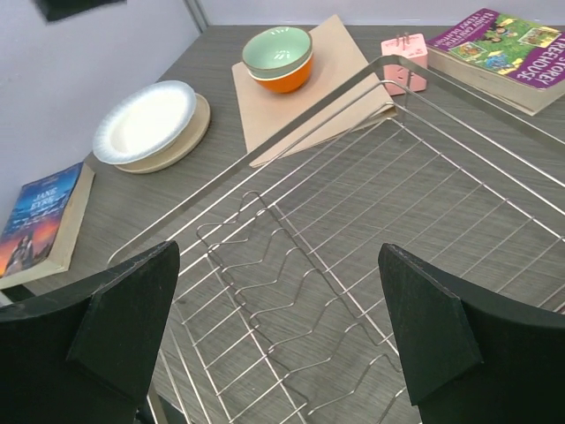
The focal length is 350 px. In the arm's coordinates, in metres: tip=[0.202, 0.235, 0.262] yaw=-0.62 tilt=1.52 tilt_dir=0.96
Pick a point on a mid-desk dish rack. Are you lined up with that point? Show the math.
Mid-desk dish rack: pixel (279, 336)
Spot straight below the gripper: (360, 374)
Gap right in the picture ~ -0.082 m
Gap up in the picture ~ 0.045 m
Picture right, in the arm's axes = (cos(yaw), sin(yaw)) = (cos(-0.62), sin(-0.62)) = (0.814, -0.581)
Picture up, in the arm's axes = (-sin(yaw), cos(yaw)) = (0.581, 0.814)
Move = gap right * picture right + gap up * picture up = -0.082 * (0.814, -0.581) + 0.045 * (0.581, 0.814) = (-0.041, 0.084) m
Goal = tip + move = (0.202, 0.235) + (-0.041, 0.084) = (0.161, 0.319) m
Length of the move = sqrt((-0.041)**2 + 0.084**2) = 0.093 m
Lined up (within 0.02 m)? 0.093 >= 0.02, so no
